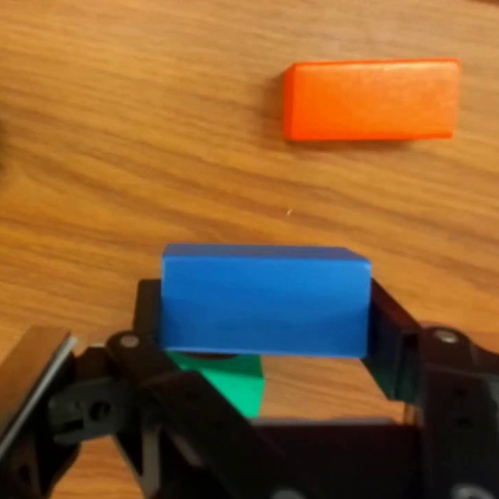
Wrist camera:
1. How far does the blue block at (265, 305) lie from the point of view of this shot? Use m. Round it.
0.15 m
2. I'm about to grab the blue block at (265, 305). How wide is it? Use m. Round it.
0.03 m
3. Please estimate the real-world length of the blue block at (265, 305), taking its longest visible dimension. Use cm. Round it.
6 cm
